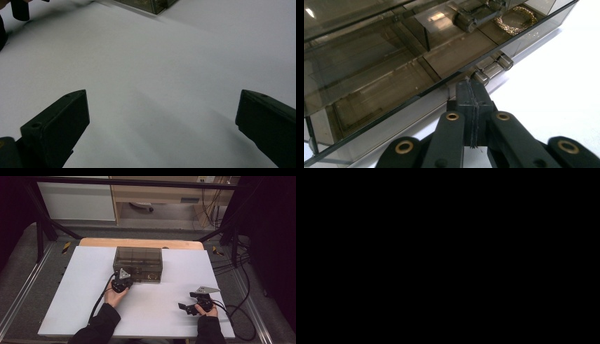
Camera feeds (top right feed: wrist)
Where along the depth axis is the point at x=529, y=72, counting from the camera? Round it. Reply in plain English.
0.13 meters from the camera.
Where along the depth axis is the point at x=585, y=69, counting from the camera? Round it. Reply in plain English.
0.14 meters from the camera.
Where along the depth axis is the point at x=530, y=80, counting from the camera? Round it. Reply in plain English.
0.13 meters from the camera.
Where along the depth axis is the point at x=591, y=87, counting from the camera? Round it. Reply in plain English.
0.13 meters from the camera.
